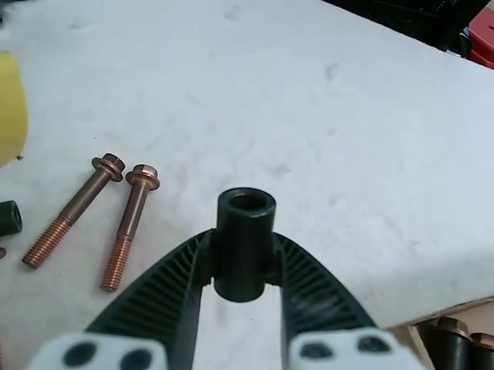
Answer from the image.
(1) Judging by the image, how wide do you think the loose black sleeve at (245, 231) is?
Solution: To fit around the loose black sleeve at (245, 231), the fingers should spread 2.3 cm.
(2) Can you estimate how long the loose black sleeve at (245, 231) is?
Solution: The object referred to as the loose black sleeve at (245, 231) is roughly 4.2 cm long.
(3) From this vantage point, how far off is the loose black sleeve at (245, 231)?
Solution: From the lens, the loose black sleeve at (245, 231) is about 11.6 cm away.
